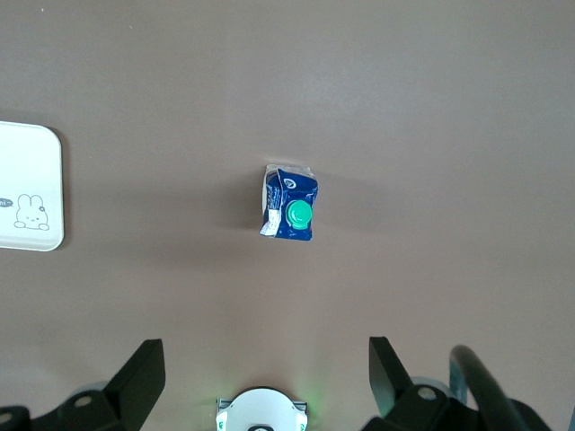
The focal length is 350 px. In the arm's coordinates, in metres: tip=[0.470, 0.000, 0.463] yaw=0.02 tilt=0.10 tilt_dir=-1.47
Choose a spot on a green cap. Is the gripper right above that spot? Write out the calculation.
Green cap: at (298, 211)
Where the gripper would land: (276, 217)
Error right in the image ~ 0.027 m
Error up in the image ~ 0.007 m
Image right, in the arm's axes = (cos(yaw), sin(yaw)) = (cos(0.02), sin(0.02)) = (1.000, 0.020)
Image up, in the arm's axes = (-sin(yaw), cos(yaw)) = (-0.020, 1.000)
Move = error right * image right + error up * image up = 0.027 * (1.000, 0.020) + 0.007 * (-0.020, 1.000) = (0.027, 0.008) m
New position = tip + move = (0.470, 0.000) + (0.027, 0.008) = (0.497, 0.008) m
Distance to move = sqrt(0.027**2 + 0.008**2) = 0.028 m
Lined up (within 0.02 m)? 0.028 >= 0.02, so no
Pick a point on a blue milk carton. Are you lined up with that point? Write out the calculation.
Blue milk carton: at (290, 186)
Where the gripper would land: (276, 217)
Error right in the image ~ 0.018 m
Error up in the image ~ 0.037 m
Image right, in the arm's axes = (cos(yaw), sin(yaw)) = (cos(0.02), sin(0.02)) = (1.000, 0.020)
Image up, in the arm's axes = (-sin(yaw), cos(yaw)) = (-0.020, 1.000)
Move = error right * image right + error up * image up = 0.018 * (1.000, 0.020) + 0.037 * (-0.020, 1.000) = (0.017, 0.037) m
New position = tip + move = (0.470, 0.000) + (0.017, 0.037) = (0.487, 0.037) m
Distance to move = sqrt(0.017**2 + 0.037**2) = 0.041 m
Lined up (within 0.02 m)? 0.041 >= 0.02, so no
